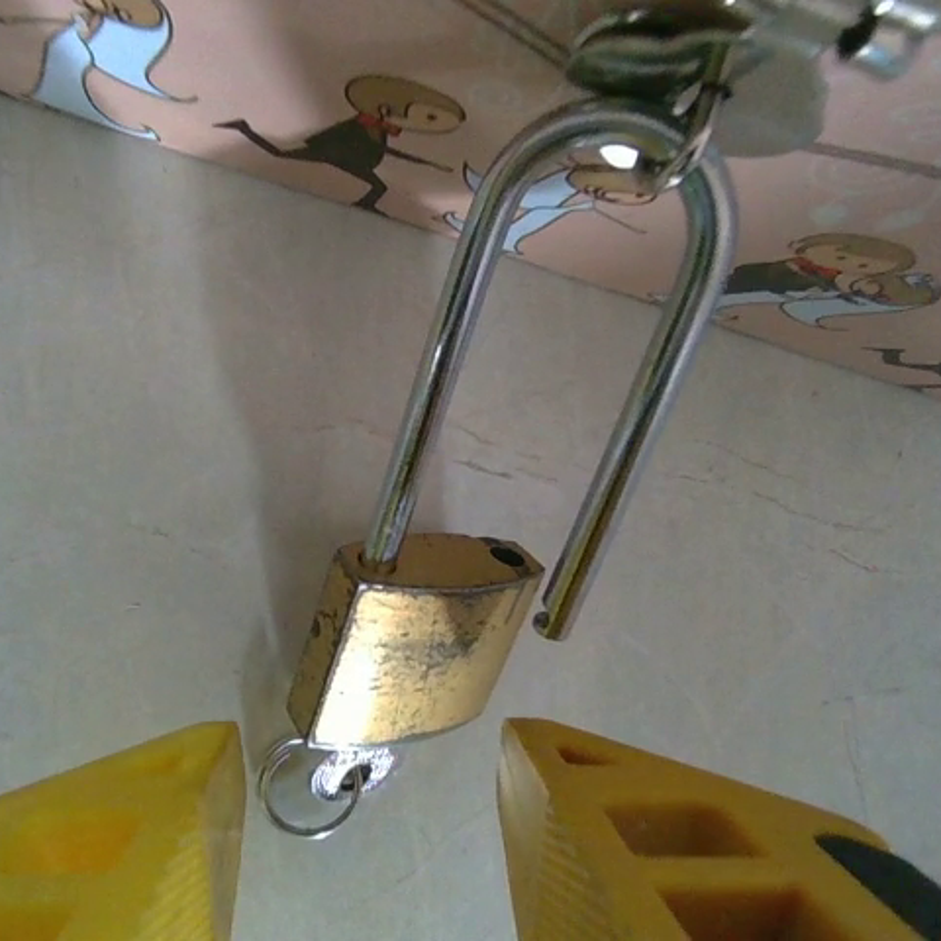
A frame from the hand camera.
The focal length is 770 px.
1. In this picture, the metal clasp at 661,40 is left of the gripper or right? Reply in plain English.
It's right for the metal clasp at 661,40.
2. Relative to the gripper's current aim, how far over and up or down is the pink picture-printed tin box at 328,79 (inches)? Reply in plain English.
Jog 0.2 inches left and 2.9 inches up.
3. Distance, please: fingertips to the tiny metal key at 338,769. Report lengths in inches. Reply in plain English.
About 0.8 inches from the tiny metal key at 338,769.
4. Point the gripper at the metal clasp at 661,40: going by the camera picture, up or down? Reply in plain English.
Shift up.
5. how far forward along the gripper's pointing direction is the pink picture-printed tin box at 328,79 relative to the finger tips
Report lengths in inches. Reply in plain English.
1.0 inches.
